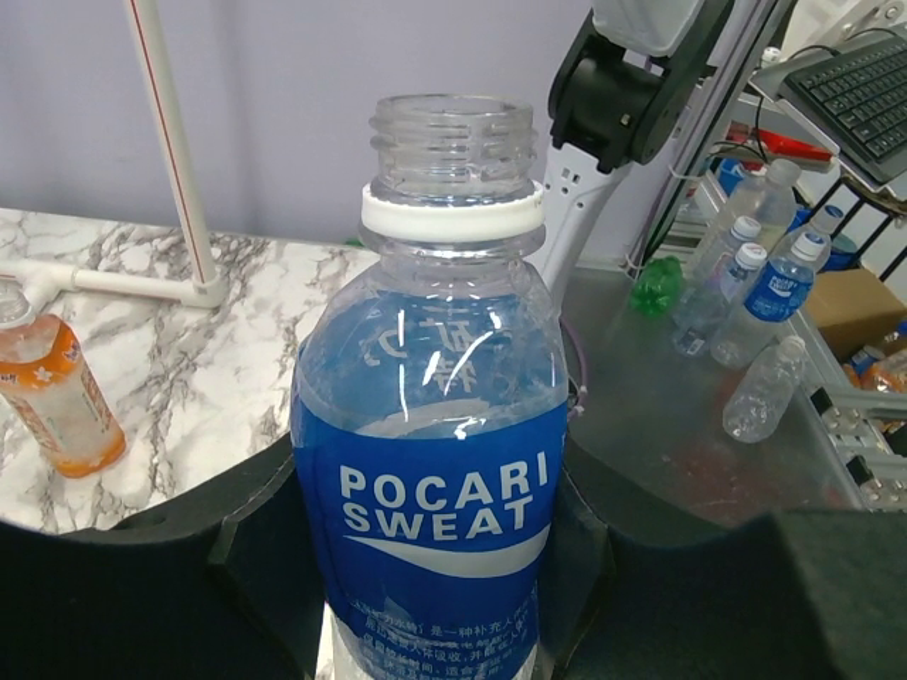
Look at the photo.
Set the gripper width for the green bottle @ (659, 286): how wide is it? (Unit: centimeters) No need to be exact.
6 centimeters
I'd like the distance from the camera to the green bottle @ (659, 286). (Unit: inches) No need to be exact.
33 inches
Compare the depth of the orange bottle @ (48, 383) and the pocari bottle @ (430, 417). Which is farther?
the orange bottle
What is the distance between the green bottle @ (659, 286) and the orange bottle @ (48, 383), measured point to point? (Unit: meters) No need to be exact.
0.75 meters
